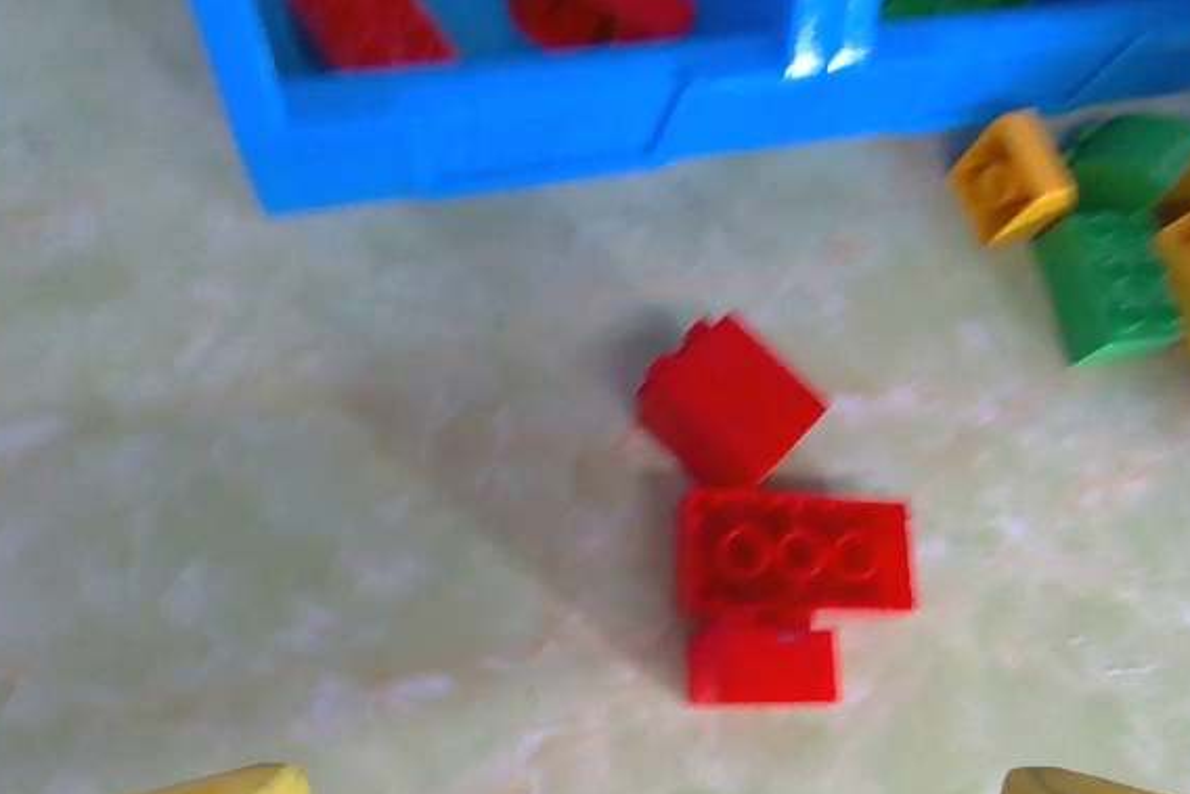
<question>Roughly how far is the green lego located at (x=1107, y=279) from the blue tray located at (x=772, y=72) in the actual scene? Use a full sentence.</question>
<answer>As the crow flies, the green lego located at (x=1107, y=279) to the blue tray located at (x=772, y=72) is 13 cm.</answer>
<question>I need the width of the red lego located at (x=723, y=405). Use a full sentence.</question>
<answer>Width-wise, the red lego located at (x=723, y=405) comes in at 4 cm.</answer>
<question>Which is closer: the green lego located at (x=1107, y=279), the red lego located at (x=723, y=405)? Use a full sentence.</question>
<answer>Of the red lego located at (x=723, y=405) and the green lego located at (x=1107, y=279), the one nearer the lens is the red lego.</answer>
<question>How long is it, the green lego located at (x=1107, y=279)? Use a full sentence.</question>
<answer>The real-world length of the green lego located at (x=1107, y=279) comes to approximately 5 cm.</answer>
